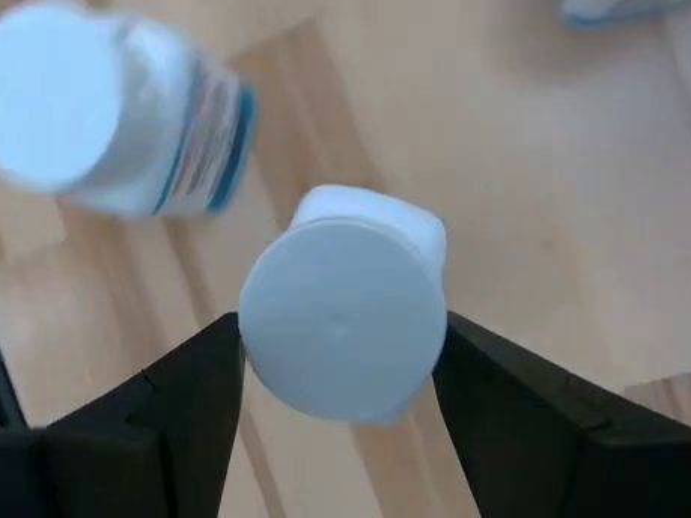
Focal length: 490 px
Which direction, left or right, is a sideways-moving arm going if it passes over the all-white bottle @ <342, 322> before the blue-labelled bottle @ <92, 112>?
left

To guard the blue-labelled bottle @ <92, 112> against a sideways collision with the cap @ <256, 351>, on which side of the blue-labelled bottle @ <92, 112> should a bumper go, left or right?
right

